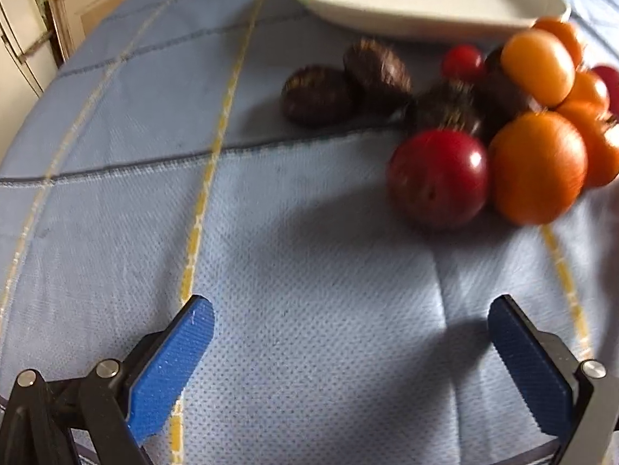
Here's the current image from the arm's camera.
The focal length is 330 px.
* **width of the red plum in scene:** 0.038 m.
* **measured distance the red plum at pixel x=439, y=177 to the large orange at pixel x=539, y=166:** 0.039 m.
